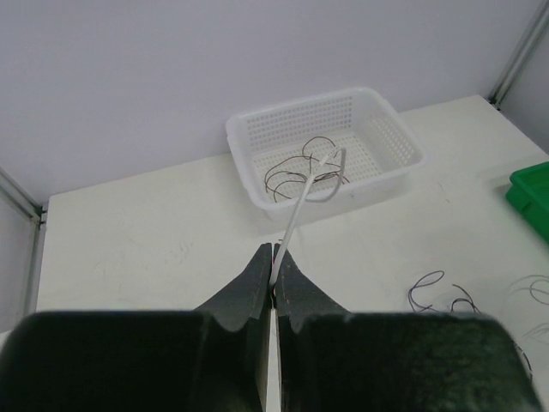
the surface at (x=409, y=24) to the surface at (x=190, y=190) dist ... 56.8cm
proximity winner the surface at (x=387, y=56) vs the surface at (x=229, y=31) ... The surface at (x=229, y=31)
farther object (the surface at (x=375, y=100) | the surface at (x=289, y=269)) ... The surface at (x=375, y=100)
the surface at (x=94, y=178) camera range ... 73.8cm
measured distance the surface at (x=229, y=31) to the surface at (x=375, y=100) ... 34.4cm
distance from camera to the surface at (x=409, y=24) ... 67.4cm
